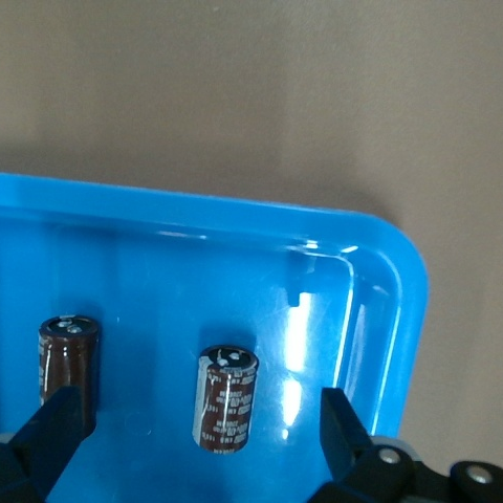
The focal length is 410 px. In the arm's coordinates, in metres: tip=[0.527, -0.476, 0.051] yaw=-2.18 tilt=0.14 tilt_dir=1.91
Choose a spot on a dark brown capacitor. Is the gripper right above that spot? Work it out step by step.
Dark brown capacitor: at (225, 398)
Going straight down, the gripper lands at: (210, 373)
Offset right in the image ≈ 0.007 m
Offset up in the image ≈ -0.012 m
Image right, in the arm's axes = (cos(yaw), sin(yaw)) = (cos(-2.18), sin(-2.18)) = (-0.572, -0.820)
Image up, in the arm's axes = (-sin(yaw), cos(yaw)) = (0.820, -0.572)
Move = offset right · image right + offset up · image up = 0.007 · (-0.572, -0.820) + (-0.012) · (0.820, -0.572) = (-0.014, 0.001) m
Goal = tip + move = (0.527, -0.476) + (-0.014, 0.001) = (0.513, -0.475) m
Length of the move = √((-0.014)² + 0.001²) = 0.014 m
Lined up (within 0.02 m)? 0.014 < 0.02, so yes
